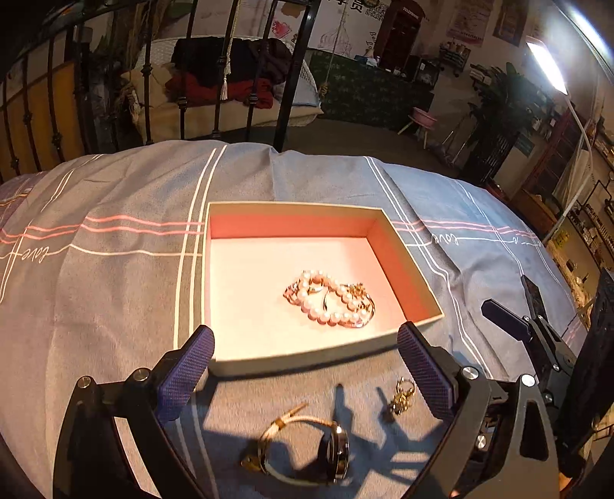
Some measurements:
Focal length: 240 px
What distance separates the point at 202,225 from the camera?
Roughly 248 millimeters from the viewpoint.
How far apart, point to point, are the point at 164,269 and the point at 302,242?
Somewhere around 154 millimeters.
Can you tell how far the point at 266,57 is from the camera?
About 1025 millimeters from the camera.
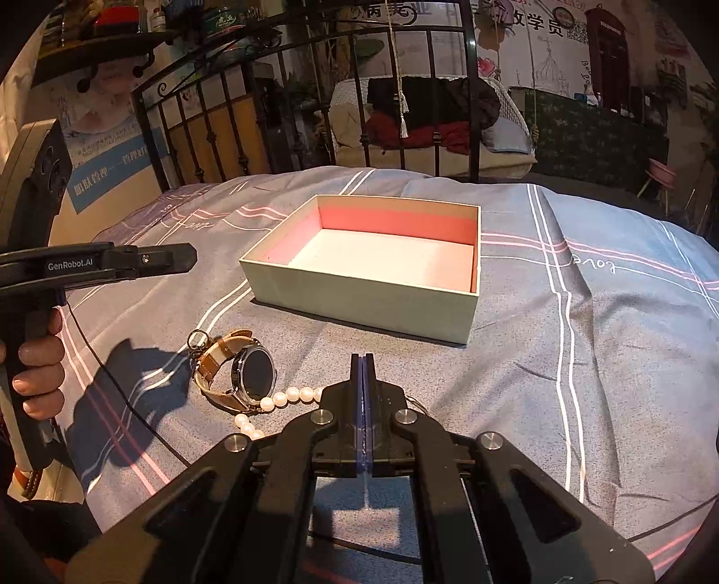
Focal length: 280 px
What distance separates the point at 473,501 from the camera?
Roughly 54 millimeters from the viewpoint.
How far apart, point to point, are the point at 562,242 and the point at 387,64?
Somewhere around 2434 millimeters.
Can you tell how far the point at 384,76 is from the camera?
About 1394 millimeters from the camera.
